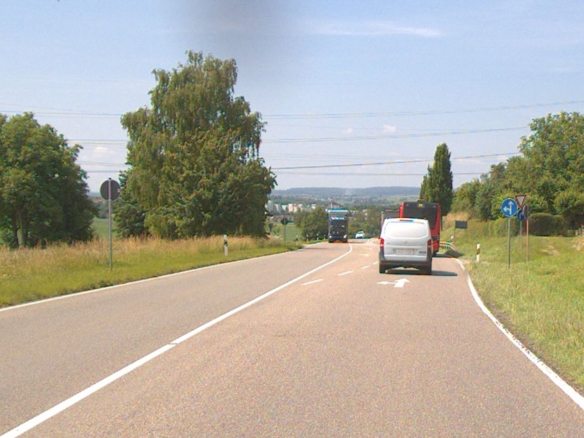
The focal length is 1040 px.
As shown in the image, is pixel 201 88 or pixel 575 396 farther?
pixel 201 88

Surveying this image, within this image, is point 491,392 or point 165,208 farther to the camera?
point 165,208

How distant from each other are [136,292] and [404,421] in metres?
16.4

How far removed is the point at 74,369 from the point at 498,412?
489 cm

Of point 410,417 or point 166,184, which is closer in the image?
point 410,417

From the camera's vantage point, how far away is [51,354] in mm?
12680

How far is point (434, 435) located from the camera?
25.4 ft

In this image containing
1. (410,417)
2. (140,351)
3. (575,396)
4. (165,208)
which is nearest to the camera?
(410,417)

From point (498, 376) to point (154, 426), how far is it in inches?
161

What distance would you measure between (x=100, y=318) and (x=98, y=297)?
4925mm

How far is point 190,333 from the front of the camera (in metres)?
15.1

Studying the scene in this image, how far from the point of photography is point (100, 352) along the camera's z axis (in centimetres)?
1285

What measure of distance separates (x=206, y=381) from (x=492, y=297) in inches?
576

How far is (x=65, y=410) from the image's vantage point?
29.2 ft

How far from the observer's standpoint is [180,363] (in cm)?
1187

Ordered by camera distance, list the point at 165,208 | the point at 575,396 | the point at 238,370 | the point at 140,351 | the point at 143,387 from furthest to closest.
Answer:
1. the point at 165,208
2. the point at 140,351
3. the point at 238,370
4. the point at 143,387
5. the point at 575,396

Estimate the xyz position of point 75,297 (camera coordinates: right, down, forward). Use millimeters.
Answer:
(-4429, 1559, 22208)

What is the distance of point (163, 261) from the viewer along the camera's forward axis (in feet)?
125

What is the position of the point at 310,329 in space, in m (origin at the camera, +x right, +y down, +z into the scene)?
(0.28, 1.60, 15.81)

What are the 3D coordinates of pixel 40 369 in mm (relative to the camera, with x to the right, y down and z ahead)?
(-2607, 1502, 11249)

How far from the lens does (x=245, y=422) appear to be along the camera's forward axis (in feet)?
27.1

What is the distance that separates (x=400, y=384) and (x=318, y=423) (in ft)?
7.00

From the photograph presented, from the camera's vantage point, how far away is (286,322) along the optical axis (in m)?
17.0
